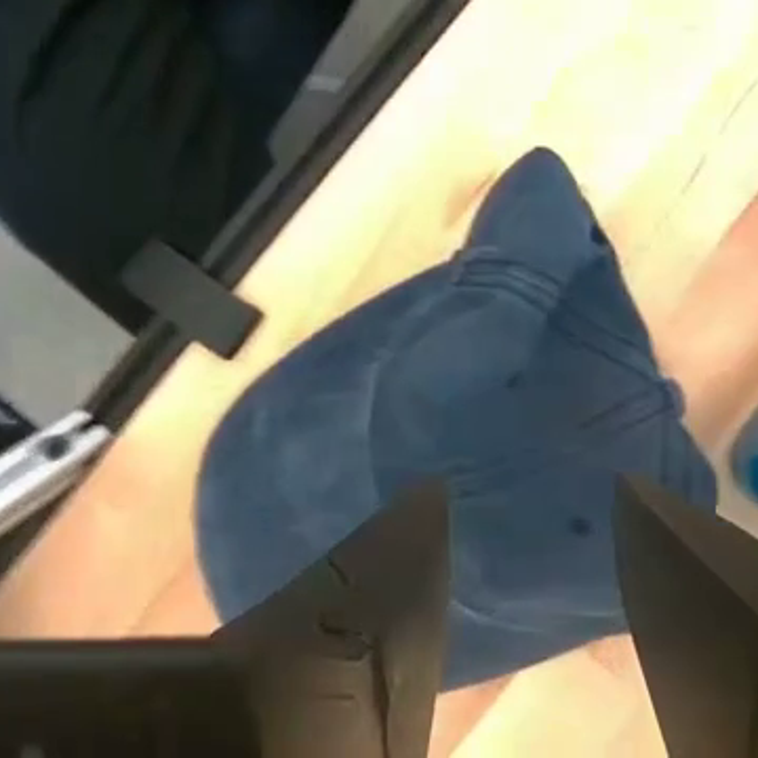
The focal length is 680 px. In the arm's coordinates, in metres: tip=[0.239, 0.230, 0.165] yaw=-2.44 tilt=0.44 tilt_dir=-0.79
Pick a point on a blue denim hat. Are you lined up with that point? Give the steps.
Blue denim hat: pixel (439, 422)
Going straight down, the gripper lands at: (518, 462)
Error right in the image: about -0.030 m
Error up in the image: about 0.015 m
Image right, in the arm's axes = (cos(yaw), sin(yaw)) = (cos(-2.44), sin(-2.44)) = (-0.764, -0.645)
Image up, in the arm's axes = (-sin(yaw), cos(yaw)) = (0.645, -0.764)
Move = error right * image right + error up * image up = -0.030 * (-0.764, -0.645) + 0.015 * (0.645, -0.764) = (0.033, 0.008) m
Target = tip + move = (0.239, 0.230) + (0.033, 0.008) = (0.272, 0.238) m
Distance to move = sqrt(0.033^2 + 0.008^2) = 0.034 m
Lined up (within 0.02 m)? 0.034 >= 0.02, so no
